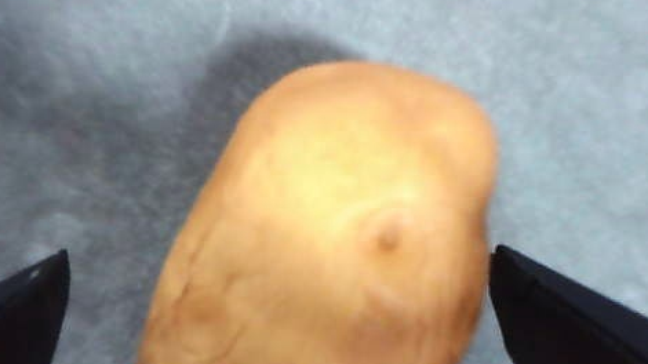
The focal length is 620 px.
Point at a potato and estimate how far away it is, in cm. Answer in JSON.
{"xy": [320, 290], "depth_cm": 11.0}
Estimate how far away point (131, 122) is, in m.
0.168
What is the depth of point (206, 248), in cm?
11.3
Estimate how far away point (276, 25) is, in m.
0.170
